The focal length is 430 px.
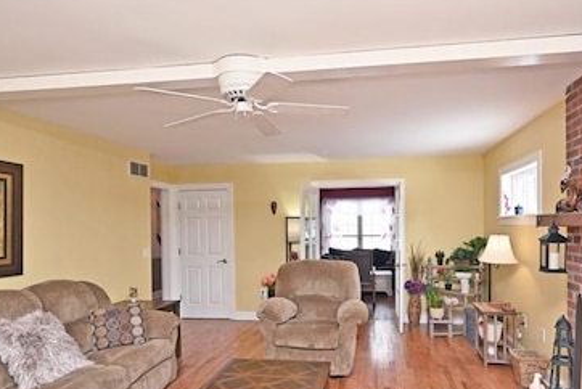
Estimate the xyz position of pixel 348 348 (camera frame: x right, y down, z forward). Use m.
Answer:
(0.51, 1.35, 3.66)

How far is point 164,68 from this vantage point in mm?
2672

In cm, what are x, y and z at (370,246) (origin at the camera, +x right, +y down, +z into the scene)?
(168, 112, 887)

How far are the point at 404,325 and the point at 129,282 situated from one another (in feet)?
11.0

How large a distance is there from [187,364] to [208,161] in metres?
2.87

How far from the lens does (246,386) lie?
236 centimetres

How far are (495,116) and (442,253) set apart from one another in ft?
8.11

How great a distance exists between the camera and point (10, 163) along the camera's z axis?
141 inches

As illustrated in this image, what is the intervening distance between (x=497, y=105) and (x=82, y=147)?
12.4 feet

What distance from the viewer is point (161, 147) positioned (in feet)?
16.8

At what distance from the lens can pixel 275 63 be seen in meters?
2.49

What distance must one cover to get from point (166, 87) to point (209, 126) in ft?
4.15

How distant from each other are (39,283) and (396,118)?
130 inches

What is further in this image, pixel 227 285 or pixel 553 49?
pixel 227 285

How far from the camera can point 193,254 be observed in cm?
658

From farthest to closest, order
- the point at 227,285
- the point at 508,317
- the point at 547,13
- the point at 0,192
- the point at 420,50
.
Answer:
the point at 227,285 → the point at 508,317 → the point at 0,192 → the point at 420,50 → the point at 547,13

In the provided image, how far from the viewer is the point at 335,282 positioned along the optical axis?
438cm

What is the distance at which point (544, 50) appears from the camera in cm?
217

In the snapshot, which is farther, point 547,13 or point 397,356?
point 397,356

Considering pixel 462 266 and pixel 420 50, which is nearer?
pixel 420 50

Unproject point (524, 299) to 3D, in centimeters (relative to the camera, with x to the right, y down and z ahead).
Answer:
(223, 101, 390)

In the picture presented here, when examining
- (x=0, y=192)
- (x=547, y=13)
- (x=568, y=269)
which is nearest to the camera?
(x=547, y=13)

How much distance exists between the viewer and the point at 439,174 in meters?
5.85
